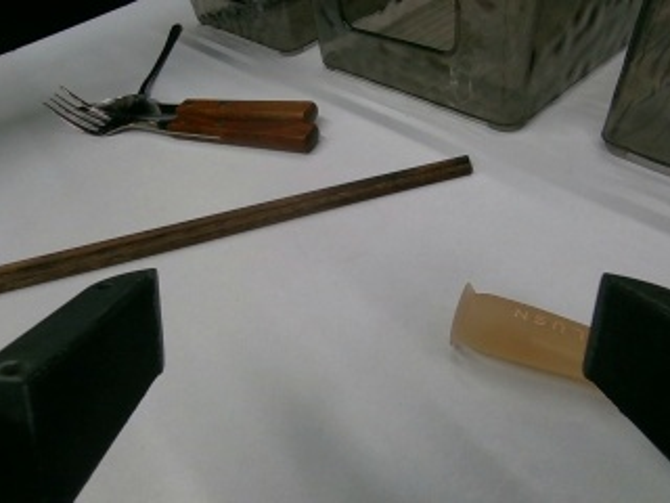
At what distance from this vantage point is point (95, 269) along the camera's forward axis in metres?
0.209

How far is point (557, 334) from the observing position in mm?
134

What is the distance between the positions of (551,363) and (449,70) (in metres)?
0.154

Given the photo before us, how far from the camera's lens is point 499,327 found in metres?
0.141

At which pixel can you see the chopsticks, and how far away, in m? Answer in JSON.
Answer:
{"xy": [206, 225], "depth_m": 0.210}

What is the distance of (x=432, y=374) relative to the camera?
0.145m

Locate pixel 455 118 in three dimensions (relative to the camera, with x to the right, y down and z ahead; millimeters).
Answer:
(62, -69, 238)

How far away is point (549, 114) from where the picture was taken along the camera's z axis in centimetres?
22.6

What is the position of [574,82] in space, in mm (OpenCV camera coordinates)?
(124, -87, 236)

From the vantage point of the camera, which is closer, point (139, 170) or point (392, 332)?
point (392, 332)

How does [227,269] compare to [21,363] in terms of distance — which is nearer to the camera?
[21,363]

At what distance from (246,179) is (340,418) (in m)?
0.139

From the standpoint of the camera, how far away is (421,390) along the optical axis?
0.142 m

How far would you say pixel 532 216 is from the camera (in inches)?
7.18

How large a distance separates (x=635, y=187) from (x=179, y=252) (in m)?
0.195

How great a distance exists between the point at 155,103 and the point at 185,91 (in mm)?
30

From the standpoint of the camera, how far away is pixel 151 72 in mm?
351

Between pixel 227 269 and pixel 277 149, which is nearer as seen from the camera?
pixel 227 269
